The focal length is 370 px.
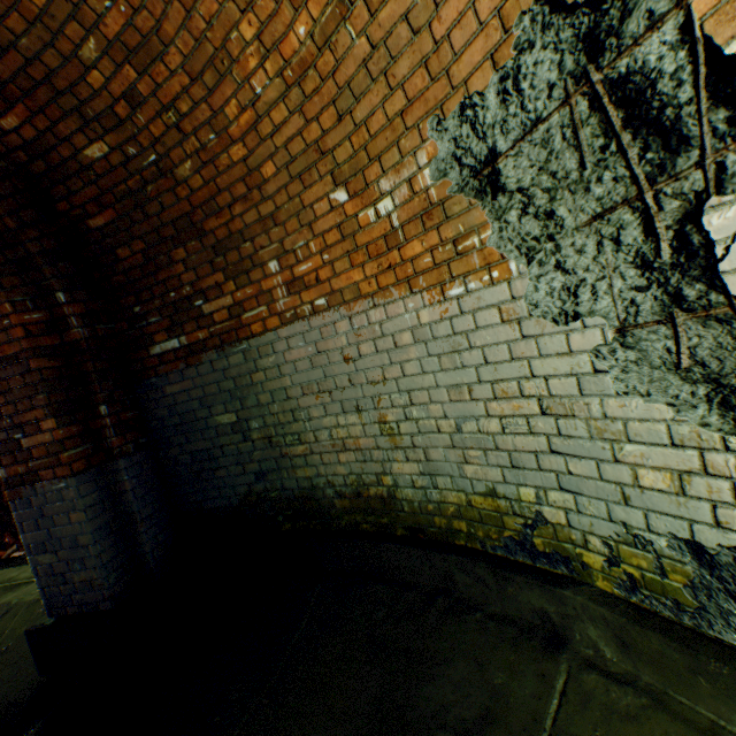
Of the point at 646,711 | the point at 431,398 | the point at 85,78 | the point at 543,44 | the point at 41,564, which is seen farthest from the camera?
the point at 41,564

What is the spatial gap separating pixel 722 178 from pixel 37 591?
19.4ft

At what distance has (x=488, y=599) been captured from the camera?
2096 mm

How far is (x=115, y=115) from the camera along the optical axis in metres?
2.48

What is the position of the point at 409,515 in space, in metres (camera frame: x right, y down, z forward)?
(0.29, 1.01, 2.51)

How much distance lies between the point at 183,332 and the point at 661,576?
3413mm

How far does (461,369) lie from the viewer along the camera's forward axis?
78.0 inches

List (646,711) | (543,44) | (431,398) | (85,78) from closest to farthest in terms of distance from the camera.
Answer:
(543,44) < (646,711) < (431,398) < (85,78)

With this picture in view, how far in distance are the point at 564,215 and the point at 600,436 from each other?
887 millimetres

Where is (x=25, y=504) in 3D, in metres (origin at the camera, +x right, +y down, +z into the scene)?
(-2.71, 1.08, 2.92)

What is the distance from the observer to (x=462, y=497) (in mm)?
2203

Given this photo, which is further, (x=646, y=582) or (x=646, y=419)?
(x=646, y=582)

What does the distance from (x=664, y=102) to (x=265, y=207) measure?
2.18 metres

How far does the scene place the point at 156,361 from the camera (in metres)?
3.29

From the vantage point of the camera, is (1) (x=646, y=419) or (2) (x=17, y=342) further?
(2) (x=17, y=342)

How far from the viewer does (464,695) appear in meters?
1.79

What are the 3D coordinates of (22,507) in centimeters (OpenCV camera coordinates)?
(-275, 111, 292)

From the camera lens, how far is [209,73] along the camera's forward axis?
2.17m

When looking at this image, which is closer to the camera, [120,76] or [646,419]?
[646,419]

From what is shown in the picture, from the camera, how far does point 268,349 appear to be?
2875mm

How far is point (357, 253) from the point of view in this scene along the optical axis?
2262 mm

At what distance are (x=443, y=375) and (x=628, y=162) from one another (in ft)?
3.99

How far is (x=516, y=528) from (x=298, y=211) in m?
2.31
